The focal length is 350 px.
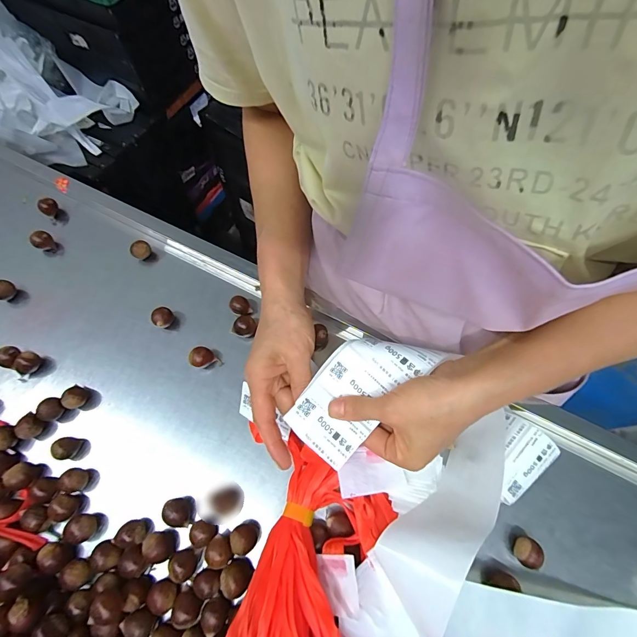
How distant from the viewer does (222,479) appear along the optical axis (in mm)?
340

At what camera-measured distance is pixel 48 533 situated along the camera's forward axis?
31.8 centimetres

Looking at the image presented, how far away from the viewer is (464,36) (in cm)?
13.4

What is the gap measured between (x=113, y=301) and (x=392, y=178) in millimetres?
380

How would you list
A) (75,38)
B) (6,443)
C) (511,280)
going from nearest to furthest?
(511,280), (6,443), (75,38)

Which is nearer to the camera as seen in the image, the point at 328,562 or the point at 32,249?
the point at 328,562

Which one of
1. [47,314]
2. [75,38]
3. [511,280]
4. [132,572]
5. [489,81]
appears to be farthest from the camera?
[75,38]

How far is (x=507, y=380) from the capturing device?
9.17 inches

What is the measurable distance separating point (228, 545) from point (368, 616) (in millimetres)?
125

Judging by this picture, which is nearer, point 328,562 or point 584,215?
point 584,215

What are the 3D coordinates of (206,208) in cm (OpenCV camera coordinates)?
(-40.1, -39.7, 126.5)

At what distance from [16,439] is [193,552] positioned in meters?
0.209

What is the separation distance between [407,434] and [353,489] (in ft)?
0.272

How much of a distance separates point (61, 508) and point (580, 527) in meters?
0.469

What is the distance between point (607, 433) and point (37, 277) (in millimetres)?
1313

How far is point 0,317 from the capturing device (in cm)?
40.9

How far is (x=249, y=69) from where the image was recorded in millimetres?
276

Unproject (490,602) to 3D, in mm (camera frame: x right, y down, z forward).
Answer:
(137, 226, 280)

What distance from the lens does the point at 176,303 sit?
41.8 cm

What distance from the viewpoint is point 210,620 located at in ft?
0.918

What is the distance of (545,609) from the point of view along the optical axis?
283 millimetres

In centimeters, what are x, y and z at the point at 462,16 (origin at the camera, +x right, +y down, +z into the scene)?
(5.4, -11.2, 13.1)

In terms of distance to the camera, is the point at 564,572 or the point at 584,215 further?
the point at 564,572
